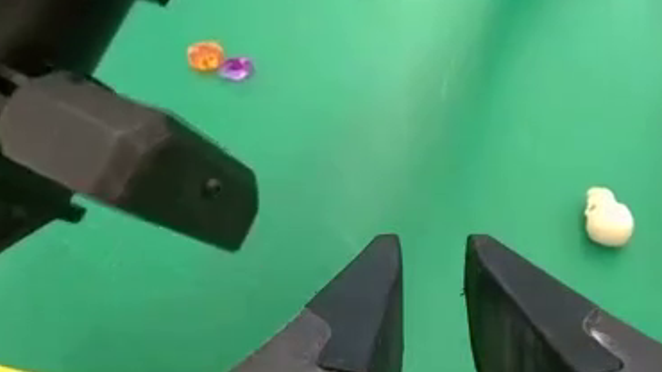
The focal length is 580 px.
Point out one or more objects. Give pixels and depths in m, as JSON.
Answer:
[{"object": "cream trinket", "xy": [609, 219], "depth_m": 0.278}]

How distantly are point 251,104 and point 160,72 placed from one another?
79 millimetres

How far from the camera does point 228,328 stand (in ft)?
0.850

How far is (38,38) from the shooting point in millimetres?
132

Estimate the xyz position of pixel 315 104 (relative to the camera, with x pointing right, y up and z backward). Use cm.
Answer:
(-0.9, 5.2, -37.1)

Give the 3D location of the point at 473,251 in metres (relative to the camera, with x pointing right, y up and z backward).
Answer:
(0.024, -0.011, -0.096)

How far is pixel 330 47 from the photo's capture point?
1.374 ft

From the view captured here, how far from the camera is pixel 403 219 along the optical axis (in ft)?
0.973

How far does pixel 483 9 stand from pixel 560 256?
246 millimetres

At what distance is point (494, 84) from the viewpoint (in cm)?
37.7

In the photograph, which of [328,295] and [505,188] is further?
[505,188]

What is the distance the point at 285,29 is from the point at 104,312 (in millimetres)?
250

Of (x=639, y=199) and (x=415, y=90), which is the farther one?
(x=415, y=90)

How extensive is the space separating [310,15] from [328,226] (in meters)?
0.217

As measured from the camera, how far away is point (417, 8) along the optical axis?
45.3 centimetres

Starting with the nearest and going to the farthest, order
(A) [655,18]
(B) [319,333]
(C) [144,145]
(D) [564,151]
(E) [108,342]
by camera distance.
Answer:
1. (B) [319,333]
2. (C) [144,145]
3. (E) [108,342]
4. (D) [564,151]
5. (A) [655,18]

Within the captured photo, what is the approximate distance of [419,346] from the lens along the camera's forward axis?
24.5 cm

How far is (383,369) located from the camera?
0.230 feet
